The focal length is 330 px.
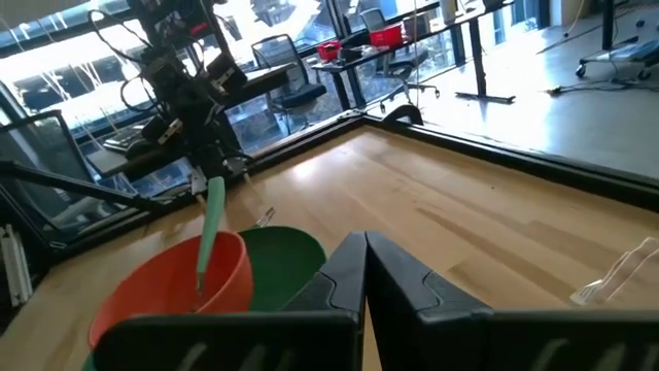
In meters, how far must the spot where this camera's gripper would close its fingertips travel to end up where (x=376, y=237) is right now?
0.012

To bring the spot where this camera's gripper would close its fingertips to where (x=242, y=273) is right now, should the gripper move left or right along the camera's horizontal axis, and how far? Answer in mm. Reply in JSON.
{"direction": "left", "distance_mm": 95}

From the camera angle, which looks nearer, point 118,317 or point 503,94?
point 118,317

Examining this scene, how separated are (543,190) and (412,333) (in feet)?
1.323

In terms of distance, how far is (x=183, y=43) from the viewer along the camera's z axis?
1.250 metres

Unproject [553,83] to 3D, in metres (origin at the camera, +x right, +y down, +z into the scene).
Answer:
(2.005, -0.951, 3.054)

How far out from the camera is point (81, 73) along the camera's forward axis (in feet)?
10.310

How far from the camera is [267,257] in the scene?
0.422 metres

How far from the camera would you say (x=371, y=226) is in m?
0.438

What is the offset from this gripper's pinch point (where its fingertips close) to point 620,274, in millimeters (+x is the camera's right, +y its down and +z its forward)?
(206, 48, 143)

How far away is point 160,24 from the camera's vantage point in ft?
4.186

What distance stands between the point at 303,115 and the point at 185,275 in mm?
3227

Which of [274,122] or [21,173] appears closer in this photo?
[21,173]

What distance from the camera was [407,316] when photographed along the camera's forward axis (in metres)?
0.063

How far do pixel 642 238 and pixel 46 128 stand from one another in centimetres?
224.9

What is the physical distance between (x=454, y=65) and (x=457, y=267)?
453.0 cm

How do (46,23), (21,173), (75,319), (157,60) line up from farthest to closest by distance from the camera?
(46,23), (21,173), (157,60), (75,319)

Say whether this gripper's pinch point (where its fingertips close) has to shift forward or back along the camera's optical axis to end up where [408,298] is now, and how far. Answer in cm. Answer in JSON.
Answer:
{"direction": "back", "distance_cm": 4.6}

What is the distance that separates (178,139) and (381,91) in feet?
11.693

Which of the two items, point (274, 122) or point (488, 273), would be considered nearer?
point (488, 273)

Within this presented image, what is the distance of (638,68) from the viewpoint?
276.9 cm

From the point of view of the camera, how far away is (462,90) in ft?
12.008

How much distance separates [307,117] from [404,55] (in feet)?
4.369

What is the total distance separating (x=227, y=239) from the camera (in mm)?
367

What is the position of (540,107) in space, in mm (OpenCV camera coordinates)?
(1697, -661, 2759)

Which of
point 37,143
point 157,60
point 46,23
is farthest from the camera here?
point 46,23

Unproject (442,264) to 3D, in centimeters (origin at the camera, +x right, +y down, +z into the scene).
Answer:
(10.8, 7.8, 34.0)
